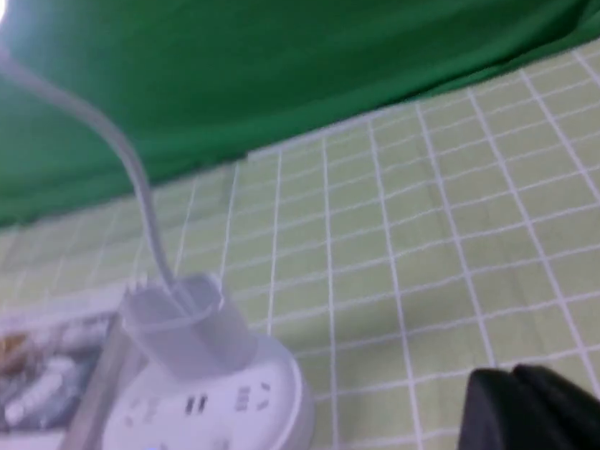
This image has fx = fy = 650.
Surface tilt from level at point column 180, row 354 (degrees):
87
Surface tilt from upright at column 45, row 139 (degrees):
4
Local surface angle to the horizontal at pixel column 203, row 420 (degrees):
0
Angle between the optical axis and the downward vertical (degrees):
55
